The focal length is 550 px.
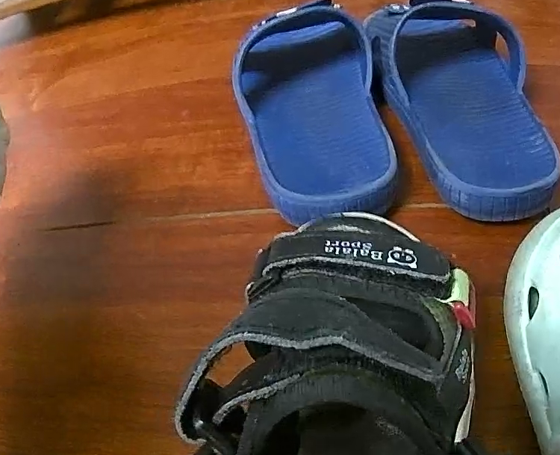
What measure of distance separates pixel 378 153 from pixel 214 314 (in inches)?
4.22

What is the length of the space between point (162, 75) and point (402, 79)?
0.183 meters

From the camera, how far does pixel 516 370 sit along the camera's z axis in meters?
0.189

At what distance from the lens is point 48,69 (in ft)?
1.490

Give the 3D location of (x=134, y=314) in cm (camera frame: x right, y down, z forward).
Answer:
(-7.0, 3.9, 25.6)

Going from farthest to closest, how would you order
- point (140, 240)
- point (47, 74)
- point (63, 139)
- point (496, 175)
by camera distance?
point (47, 74)
point (63, 139)
point (140, 240)
point (496, 175)

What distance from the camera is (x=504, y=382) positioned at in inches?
7.83

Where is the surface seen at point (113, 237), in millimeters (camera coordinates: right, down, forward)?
(-91, 3, 293)

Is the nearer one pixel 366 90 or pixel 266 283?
pixel 266 283

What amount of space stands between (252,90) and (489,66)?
142mm

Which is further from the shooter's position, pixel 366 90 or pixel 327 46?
pixel 327 46

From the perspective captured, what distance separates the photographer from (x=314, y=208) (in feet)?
0.817

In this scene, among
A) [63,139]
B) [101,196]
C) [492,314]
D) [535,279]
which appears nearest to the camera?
[535,279]

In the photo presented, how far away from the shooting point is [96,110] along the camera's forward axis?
0.385m

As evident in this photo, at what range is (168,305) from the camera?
0.838 ft

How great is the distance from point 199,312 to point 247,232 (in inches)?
1.93

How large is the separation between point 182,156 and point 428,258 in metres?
0.188

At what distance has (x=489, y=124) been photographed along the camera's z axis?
0.272 m

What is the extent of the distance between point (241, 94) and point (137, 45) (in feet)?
0.589

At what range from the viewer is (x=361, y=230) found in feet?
0.626

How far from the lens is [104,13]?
0.513m

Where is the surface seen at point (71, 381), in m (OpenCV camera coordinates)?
(-0.098, 0.067, 0.237)
